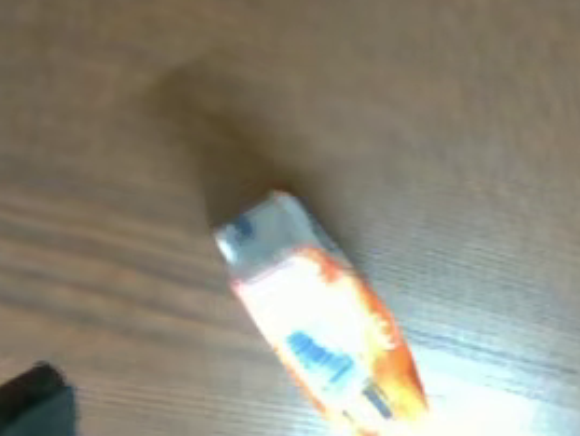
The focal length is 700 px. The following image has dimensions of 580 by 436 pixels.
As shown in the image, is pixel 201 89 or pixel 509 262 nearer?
pixel 201 89

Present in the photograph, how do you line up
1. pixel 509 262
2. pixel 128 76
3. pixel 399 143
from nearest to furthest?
pixel 128 76 → pixel 399 143 → pixel 509 262

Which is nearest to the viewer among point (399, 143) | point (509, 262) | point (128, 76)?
point (128, 76)

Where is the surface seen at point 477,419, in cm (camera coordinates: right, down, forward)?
(7.5, 8.0, 27.8)

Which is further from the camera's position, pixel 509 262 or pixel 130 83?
pixel 509 262

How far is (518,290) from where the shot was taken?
26.6cm

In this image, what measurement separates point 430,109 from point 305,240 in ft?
0.243

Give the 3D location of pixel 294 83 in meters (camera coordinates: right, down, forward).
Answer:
(0.002, -0.044, 0.227)

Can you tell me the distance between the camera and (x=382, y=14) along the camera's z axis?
226 millimetres

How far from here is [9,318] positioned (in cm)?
23.2

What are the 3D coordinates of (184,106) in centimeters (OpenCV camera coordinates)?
(-3.2, -3.5, 22.3)

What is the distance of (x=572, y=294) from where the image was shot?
0.889ft

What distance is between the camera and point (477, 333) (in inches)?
10.50

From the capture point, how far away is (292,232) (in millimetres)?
203

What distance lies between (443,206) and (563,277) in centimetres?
6.3

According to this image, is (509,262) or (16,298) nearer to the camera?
(16,298)

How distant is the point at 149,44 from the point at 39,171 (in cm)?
5.0

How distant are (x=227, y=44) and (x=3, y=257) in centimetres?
9.2

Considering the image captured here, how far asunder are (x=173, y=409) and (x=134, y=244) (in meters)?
0.059

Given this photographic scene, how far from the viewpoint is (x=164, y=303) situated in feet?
0.787

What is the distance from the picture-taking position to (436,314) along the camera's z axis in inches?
10.27

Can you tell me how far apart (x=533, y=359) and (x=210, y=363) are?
12.7 cm

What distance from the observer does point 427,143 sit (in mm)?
242
